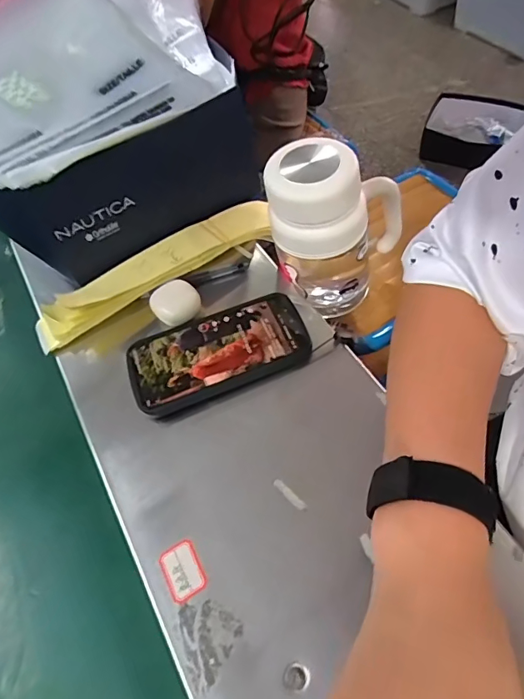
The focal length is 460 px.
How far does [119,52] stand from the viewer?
55.8 centimetres

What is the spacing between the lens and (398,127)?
1.62 meters

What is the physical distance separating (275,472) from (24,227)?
32.7 centimetres

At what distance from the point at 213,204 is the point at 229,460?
11.80 inches

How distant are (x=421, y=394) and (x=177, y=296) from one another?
0.27m

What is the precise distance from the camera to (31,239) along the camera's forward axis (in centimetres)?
47.6

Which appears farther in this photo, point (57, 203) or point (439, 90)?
point (439, 90)

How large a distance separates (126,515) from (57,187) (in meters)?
0.29

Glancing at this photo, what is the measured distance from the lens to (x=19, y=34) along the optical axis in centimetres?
53.5

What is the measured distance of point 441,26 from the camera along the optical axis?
66.90 inches

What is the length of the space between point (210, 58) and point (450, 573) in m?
0.59

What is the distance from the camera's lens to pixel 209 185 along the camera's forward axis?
52.4 cm

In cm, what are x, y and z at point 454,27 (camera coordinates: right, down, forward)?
(74.8, -125.1, 167.0)

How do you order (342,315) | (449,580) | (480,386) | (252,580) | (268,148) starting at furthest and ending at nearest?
1. (268,148)
2. (342,315)
3. (252,580)
4. (480,386)
5. (449,580)

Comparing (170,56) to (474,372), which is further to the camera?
(170,56)

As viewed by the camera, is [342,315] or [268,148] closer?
[342,315]

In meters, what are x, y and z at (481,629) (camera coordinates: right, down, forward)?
(0.095, 0.119, 0.198)

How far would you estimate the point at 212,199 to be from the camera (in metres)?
0.54

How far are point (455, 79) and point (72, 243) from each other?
171.2 cm

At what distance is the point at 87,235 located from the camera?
47.8 cm

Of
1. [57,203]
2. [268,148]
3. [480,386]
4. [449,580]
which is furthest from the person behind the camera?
[268,148]

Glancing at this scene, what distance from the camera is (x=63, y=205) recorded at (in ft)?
1.47

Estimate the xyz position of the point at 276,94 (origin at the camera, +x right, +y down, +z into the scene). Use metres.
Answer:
(0.026, -0.449, 0.793)
